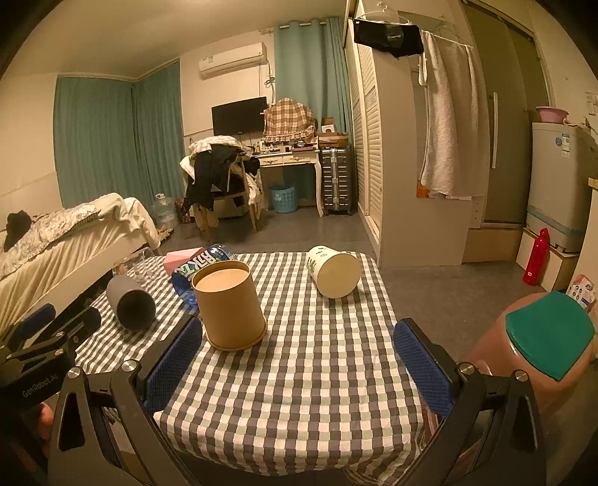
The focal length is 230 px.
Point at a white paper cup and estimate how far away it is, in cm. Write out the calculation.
Location: (335, 272)
Edges: (324, 296), (338, 251)
Size in the image = sqrt((338 - 324)^2 + (296 - 251)^2) = 47 px
True size: about 6.8 cm
Distance from the camera = focal length * true size / size in the image = 230 * 6.8 / 47 = 33.3 cm
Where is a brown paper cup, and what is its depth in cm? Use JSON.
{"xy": [231, 314], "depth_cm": 24.1}
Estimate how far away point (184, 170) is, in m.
1.67
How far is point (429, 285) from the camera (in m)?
1.15
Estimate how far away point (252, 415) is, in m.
0.17
